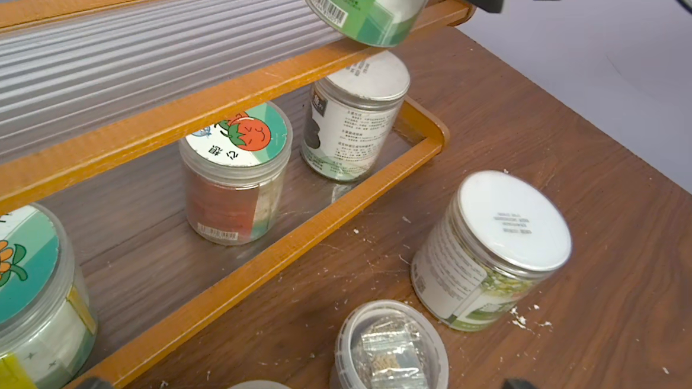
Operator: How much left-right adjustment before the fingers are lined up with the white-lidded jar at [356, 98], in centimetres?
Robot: About 4.6 cm to the right.
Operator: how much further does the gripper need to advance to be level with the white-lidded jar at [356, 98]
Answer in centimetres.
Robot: About 25.2 cm along the axis.
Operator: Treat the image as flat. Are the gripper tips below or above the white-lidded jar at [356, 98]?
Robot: The gripper tips appear below the white-lidded jar at [356, 98] in the image.
